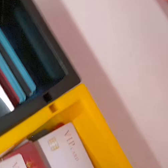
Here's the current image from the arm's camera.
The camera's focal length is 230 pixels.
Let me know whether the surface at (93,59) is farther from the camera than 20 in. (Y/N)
N
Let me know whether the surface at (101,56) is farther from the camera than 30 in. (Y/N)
N
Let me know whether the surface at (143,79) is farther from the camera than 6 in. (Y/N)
Y
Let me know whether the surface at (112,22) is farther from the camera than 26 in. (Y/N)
N
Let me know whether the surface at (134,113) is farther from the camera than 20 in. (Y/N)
N
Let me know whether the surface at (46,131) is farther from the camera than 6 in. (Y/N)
Y
